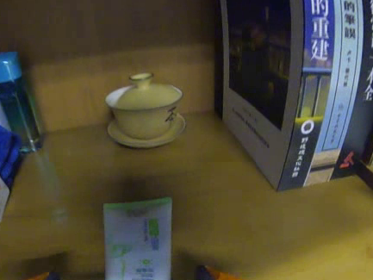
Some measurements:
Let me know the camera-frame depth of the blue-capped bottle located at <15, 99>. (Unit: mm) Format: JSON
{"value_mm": 302}

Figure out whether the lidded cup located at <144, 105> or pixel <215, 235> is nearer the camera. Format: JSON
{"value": "pixel <215, 235>"}

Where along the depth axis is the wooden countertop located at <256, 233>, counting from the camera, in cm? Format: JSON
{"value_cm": 23.1}

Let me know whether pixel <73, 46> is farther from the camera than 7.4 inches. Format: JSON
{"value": true}

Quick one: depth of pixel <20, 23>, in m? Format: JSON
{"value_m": 0.291}

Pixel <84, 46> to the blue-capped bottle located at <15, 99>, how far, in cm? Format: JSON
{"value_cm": 11.9}

